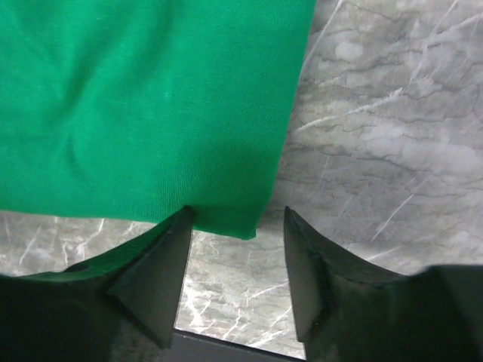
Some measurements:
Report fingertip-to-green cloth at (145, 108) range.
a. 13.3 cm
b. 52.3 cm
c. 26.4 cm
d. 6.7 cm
d. 6.7 cm
